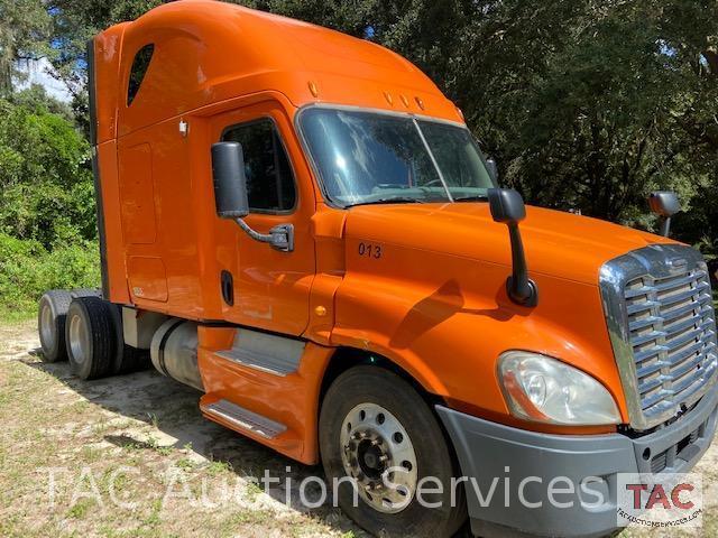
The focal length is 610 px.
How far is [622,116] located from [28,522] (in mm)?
10184

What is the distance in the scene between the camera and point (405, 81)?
4.68 meters

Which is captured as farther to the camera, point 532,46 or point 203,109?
point 532,46

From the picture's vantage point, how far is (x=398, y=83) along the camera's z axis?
4.58 metres

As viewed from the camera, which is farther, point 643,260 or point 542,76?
point 542,76

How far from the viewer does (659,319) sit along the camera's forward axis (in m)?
2.99

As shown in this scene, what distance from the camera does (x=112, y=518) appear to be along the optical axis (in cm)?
372

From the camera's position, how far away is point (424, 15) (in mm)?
14477

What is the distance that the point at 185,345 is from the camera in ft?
16.7

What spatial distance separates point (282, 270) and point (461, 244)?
1271mm

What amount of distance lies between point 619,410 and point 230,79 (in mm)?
3229

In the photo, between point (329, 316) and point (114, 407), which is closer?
point (329, 316)

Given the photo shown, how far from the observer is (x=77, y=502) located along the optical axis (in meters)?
3.91

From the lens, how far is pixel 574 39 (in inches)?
446

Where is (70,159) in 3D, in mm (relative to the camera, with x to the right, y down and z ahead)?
(-7871, -2980, 16531)

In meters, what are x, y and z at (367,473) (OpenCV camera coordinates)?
(0.05, 1.17, 3.46)

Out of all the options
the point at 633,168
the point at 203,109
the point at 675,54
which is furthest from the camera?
the point at 633,168

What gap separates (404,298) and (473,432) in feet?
2.53

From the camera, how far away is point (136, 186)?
530cm

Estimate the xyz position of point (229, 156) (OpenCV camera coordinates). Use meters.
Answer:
(-0.74, -0.64, 3.46)

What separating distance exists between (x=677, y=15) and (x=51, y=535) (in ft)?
34.6

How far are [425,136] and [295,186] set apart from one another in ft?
3.66

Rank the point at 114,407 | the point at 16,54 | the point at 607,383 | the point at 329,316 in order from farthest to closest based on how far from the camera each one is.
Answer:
1. the point at 16,54
2. the point at 114,407
3. the point at 329,316
4. the point at 607,383
